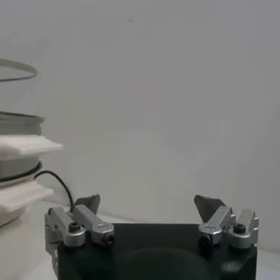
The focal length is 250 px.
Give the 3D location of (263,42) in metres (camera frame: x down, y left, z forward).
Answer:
(-0.194, -0.244, 0.495)

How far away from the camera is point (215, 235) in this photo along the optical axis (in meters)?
0.147

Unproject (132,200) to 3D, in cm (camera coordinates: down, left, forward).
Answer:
(14.1, 1.7, 58.2)

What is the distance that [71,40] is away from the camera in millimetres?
607

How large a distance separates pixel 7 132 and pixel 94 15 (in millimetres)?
435

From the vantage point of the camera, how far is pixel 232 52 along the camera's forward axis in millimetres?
511

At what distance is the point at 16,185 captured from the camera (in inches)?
11.15

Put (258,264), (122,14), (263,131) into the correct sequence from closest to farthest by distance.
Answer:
(258,264) → (263,131) → (122,14)

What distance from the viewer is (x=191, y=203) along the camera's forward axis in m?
0.545

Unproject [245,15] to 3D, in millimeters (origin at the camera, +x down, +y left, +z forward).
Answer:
(-250, -212, 502)

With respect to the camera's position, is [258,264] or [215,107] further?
[215,107]

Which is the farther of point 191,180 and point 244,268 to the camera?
point 191,180

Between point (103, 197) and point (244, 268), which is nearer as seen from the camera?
point (244, 268)

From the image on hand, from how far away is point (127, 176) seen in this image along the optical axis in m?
0.583

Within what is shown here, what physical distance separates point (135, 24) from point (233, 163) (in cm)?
37.5

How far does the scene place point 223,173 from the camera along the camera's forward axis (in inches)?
20.68

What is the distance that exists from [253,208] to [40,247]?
416 mm

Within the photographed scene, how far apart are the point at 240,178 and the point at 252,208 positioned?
0.213ft

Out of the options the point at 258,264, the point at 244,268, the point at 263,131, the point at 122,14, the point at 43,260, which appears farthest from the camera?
the point at 122,14

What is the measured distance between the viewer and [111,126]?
58.8 cm

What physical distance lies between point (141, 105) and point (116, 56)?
13.2cm

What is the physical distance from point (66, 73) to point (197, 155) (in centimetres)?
37.2

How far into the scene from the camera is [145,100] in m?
0.564
